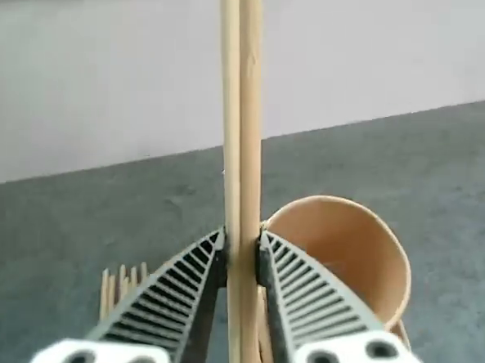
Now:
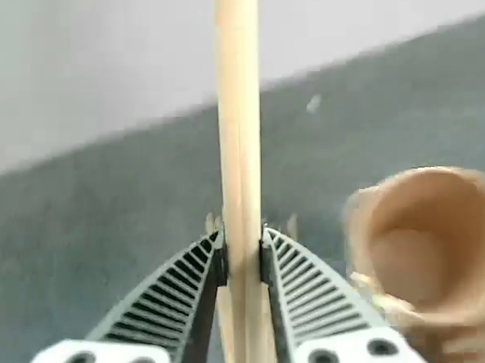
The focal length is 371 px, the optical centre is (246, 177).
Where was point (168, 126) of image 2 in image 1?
[65, 177]
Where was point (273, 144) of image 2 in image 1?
[174, 199]
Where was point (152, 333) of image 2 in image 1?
on the gripper
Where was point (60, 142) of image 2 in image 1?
out of view
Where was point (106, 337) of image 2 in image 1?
on the gripper
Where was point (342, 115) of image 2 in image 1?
hidden
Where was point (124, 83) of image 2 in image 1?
[23, 130]
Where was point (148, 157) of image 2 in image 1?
[36, 206]
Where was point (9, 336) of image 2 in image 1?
out of view
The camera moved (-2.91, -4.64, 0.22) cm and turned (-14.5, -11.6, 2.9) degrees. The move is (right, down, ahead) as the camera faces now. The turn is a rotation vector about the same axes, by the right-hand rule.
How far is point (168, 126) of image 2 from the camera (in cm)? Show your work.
Match in image 1: (65, 177)
Lens distortion: small
Corrected for the turn = (65, 177) rotated by (14.5, 11.6, -2.9) degrees = (145, 91)
Shift in y = 91 − 126 = -35 px
Pixels from centre = 91 − 177 = -86 px
Depth = (focal length × move down − pixels from centre × move ahead) / shift = (371 × (-4.64) − (-86) × 0.22) / (-35) = (-1721.44 − (-18.92)) / (-35) = -1702.52 / (-35) = 48.6 cm
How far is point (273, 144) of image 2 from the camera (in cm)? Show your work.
Match in image 1: (174, 199)
Lens distortion: small
Corrected for the turn = (174, 199) rotated by (14.5, 11.6, -2.9) degrees = (249, 106)
Shift in y = 106 − 144 = -38 px
Pixels from centre = 106 − 177 = -71 px
Depth = (focal length × move down − pixels from centre × move ahead) / shift = (371 × (-4.64) − (-71) × 0.22) / (-38) = (-1721.44 − (-15.62)) / (-38) = -1705.82 / (-38) = 44.9 cm
